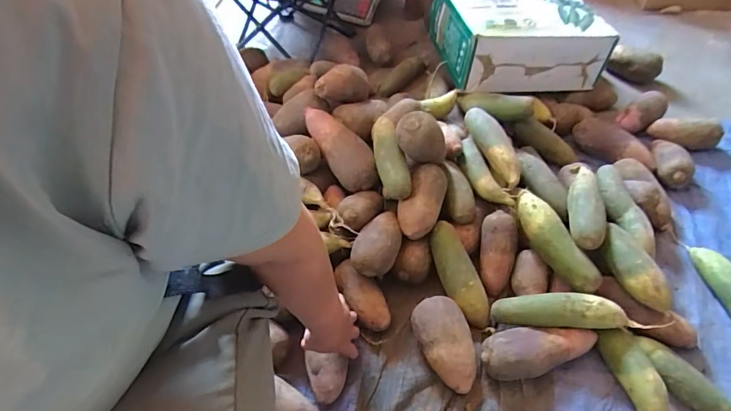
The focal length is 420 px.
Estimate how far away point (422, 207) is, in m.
0.724
